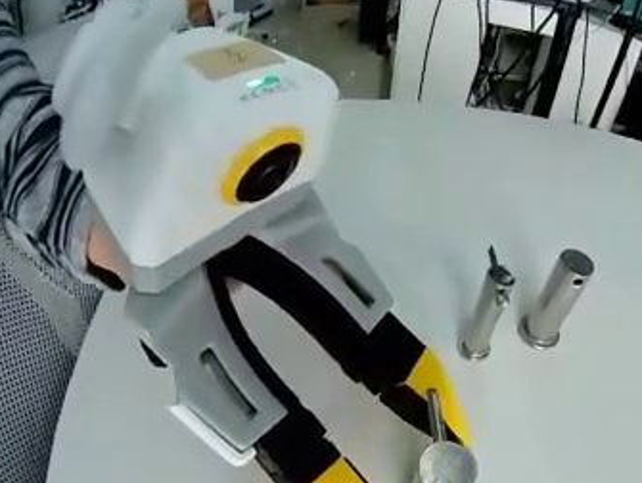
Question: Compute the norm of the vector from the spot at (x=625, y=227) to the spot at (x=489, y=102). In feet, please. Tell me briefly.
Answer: It comes to 7 feet.

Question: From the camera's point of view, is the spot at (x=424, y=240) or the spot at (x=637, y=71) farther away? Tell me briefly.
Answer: The spot at (x=637, y=71) is further away.

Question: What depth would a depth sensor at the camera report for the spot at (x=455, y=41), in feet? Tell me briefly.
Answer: It's 6 feet away.

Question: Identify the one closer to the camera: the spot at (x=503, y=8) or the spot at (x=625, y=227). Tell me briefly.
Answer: The spot at (x=625, y=227) is in front.

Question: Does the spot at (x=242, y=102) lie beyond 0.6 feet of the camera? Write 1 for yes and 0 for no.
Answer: 0

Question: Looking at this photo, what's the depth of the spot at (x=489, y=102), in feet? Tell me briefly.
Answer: About 7 feet.

